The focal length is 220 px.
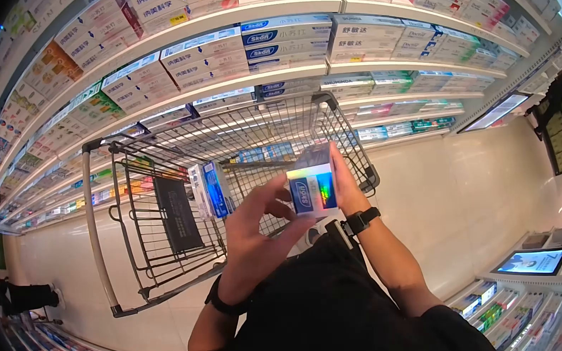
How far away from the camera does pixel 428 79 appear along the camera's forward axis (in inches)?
29.19

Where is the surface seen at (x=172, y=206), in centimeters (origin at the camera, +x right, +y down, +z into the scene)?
(-36.6, 10.1, 66.6)

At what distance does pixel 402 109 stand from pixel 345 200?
2.968 ft

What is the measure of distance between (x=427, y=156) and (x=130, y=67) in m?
1.849

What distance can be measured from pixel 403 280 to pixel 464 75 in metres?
1.043

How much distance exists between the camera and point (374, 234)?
36.7 cm

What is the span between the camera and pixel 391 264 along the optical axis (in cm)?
33.4

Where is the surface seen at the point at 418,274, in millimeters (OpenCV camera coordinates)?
(243, 179, 305)

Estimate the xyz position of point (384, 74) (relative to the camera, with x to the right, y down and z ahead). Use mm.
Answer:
(417, -422, 760)

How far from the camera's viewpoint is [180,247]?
24.33 inches

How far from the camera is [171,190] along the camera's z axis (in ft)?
2.290

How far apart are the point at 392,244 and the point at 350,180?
0.482 feet

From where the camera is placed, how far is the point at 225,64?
539mm

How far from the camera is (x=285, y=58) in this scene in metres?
0.564

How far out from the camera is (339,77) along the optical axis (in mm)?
775

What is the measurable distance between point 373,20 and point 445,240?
1543mm

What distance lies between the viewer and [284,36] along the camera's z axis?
48.2 centimetres
